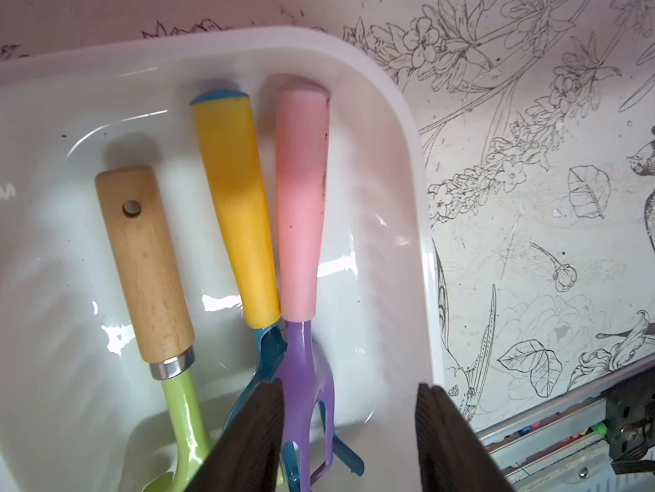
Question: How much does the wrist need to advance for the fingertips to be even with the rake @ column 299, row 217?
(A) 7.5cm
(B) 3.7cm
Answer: (A) 7.5cm

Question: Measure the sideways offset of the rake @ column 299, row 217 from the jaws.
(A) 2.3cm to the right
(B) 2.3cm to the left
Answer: (B) 2.3cm to the left

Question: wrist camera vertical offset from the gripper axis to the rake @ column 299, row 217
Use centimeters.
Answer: 1.0cm up.

